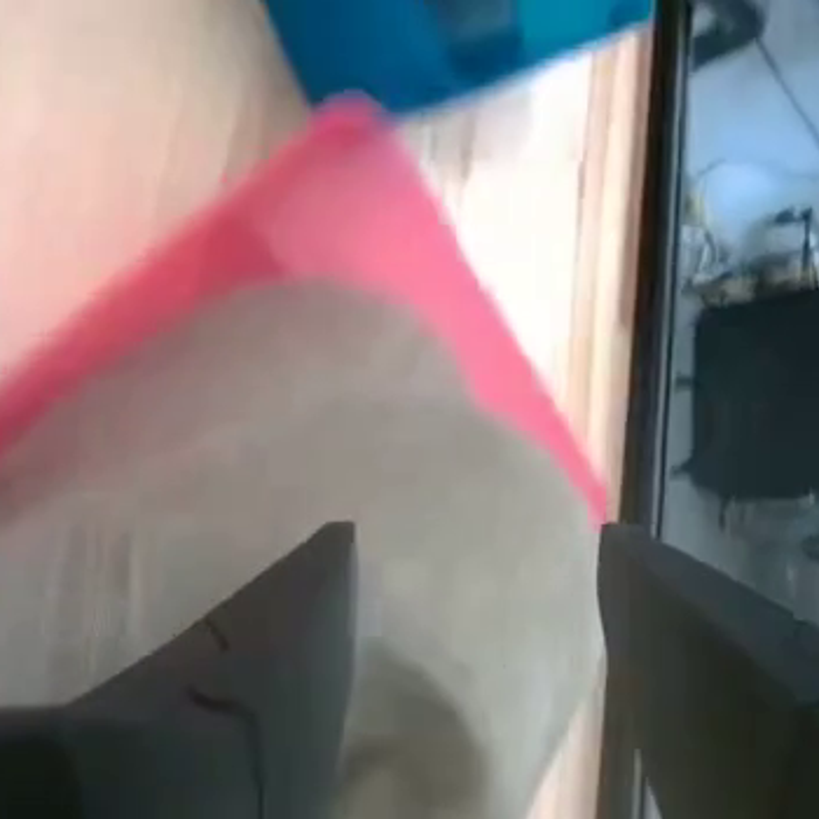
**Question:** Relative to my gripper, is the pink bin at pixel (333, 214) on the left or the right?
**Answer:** Left, I think.

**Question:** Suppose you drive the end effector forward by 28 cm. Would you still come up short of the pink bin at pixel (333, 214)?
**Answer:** No.

